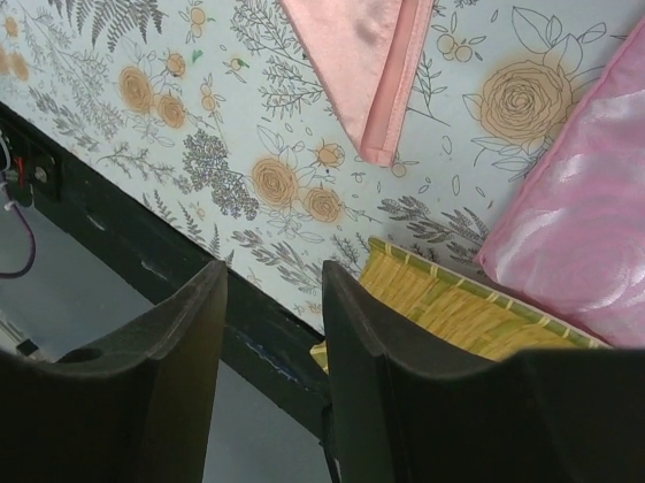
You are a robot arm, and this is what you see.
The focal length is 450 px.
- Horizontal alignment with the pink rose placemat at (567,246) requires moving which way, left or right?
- right
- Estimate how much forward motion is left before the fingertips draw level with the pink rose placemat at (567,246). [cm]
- ~4.8 centimeters
